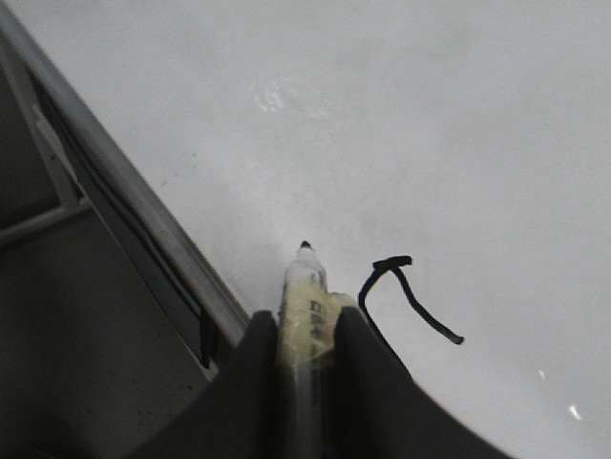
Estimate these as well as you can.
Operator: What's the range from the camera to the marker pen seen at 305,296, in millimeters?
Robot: 135 mm.
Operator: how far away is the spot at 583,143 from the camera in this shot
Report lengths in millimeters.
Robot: 217 mm.
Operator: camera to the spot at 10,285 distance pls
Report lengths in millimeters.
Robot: 1142 mm.
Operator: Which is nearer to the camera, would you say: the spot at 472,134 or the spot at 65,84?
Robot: The spot at 472,134.
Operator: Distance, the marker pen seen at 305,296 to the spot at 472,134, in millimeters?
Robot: 148 mm.
